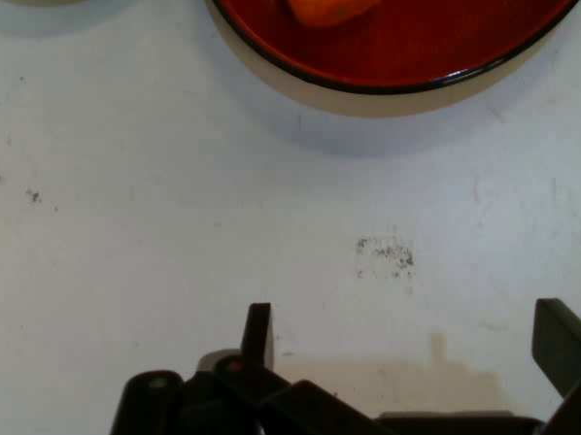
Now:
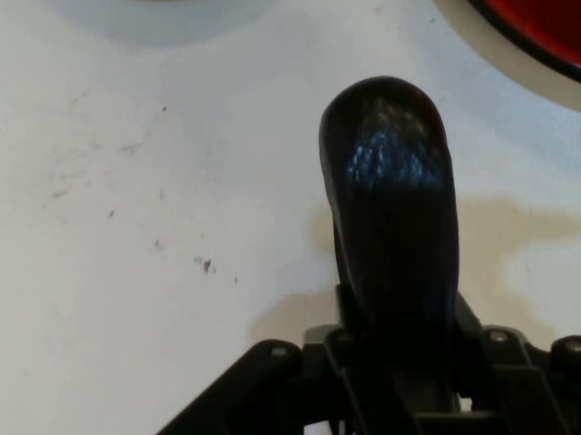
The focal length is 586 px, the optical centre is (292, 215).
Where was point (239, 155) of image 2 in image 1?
[71, 116]
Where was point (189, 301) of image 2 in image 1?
[15, 224]
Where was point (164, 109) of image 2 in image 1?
[21, 78]
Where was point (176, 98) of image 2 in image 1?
[32, 73]
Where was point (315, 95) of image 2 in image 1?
[131, 78]
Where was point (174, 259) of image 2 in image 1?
[8, 191]
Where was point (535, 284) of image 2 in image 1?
[261, 214]
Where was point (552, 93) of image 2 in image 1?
[281, 88]
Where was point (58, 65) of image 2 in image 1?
out of view
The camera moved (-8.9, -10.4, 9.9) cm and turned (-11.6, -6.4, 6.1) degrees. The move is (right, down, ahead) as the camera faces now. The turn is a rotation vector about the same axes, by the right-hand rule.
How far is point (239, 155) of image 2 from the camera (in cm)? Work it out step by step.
Same point in image 1: (71, 116)
Lens distortion: small
Corrected for the turn = (71, 116) rotated by (11.6, 6.4, -6.1) degrees = (118, 16)
Disparity in y = 16 - 155 = -139 px
Pixels from centre = 16 - 215 = -199 px
Depth = (focal length * move down - pixels from centre * move ahead) / disparity = (586 * (-10.4) - (-199) * 9.9) / (-139) = (-6094.4 - (-1970.1)) / (-139) = -4124.3 / (-139) = 29.7 cm
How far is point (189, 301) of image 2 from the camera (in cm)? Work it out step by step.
Same point in image 1: (15, 224)
Lens distortion: small
Corrected for the turn = (15, 224) rotated by (11.6, 6.4, -6.1) degrees = (85, 132)
Disparity in y = 132 - 301 = -169 px
Pixels from centre = 132 - 215 = -83 px
Depth = (focal length * move down - pixels from centre * move ahead) / disparity = (586 * (-10.4) - (-83) * 9.9) / (-169) = (-6094.4 - (-821.7)) / (-169) = -5272.7 / (-169) = 31.2 cm
